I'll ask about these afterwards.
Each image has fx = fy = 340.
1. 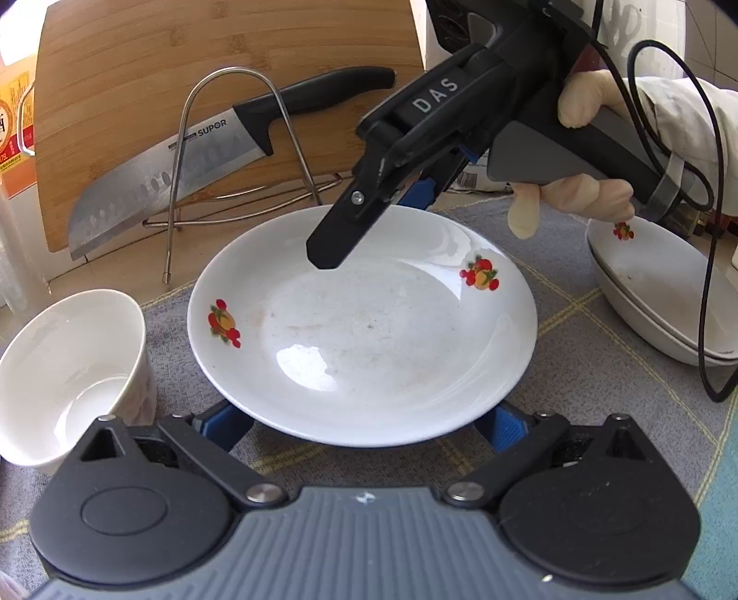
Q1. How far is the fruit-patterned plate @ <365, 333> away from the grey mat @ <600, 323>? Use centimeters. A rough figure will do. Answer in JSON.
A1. {"answer_cm": 17}

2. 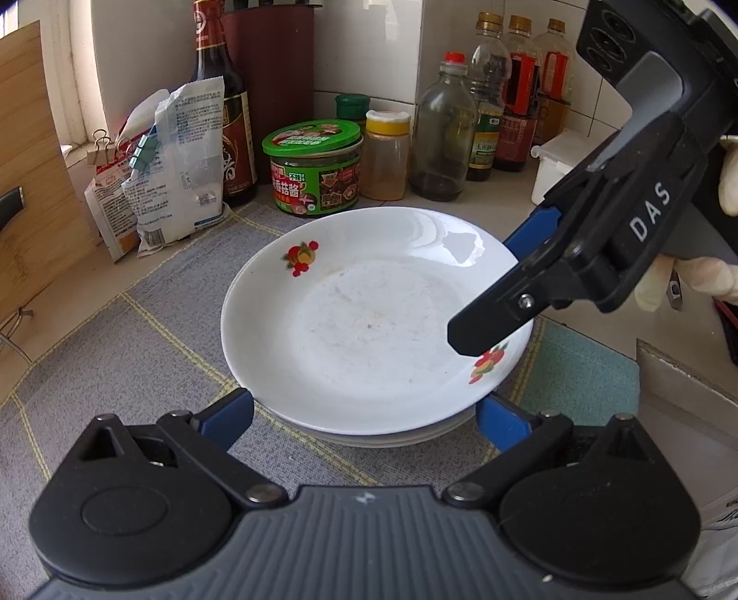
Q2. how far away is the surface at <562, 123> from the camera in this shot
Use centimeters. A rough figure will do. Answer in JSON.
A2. {"answer_cm": 50}

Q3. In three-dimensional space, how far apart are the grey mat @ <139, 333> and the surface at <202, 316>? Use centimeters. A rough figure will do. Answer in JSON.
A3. {"answer_cm": 6}

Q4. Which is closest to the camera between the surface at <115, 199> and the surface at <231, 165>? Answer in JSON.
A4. {"answer": "surface at <115, 199>"}

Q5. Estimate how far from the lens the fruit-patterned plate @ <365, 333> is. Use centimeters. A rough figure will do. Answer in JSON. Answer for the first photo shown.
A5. {"answer_cm": 17}

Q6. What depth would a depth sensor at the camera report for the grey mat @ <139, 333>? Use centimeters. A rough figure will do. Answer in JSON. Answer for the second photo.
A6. {"answer_cm": 23}

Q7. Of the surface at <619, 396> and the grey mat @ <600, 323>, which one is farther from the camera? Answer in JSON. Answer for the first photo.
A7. {"answer": "grey mat @ <600, 323>"}

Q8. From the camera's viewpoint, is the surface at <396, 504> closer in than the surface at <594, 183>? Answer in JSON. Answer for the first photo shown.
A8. {"answer": true}

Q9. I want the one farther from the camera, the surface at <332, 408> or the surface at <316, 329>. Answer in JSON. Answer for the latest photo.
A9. {"answer": "surface at <316, 329>"}

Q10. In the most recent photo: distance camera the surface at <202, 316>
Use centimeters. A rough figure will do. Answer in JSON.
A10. {"answer_cm": 24}

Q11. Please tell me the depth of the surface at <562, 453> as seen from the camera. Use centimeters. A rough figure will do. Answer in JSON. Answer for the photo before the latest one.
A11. {"answer_cm": 8}

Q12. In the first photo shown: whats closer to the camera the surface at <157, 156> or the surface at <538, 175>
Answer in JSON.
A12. {"answer": "surface at <538, 175>"}

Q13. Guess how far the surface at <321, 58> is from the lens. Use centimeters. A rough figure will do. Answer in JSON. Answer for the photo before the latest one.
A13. {"answer_cm": 23}

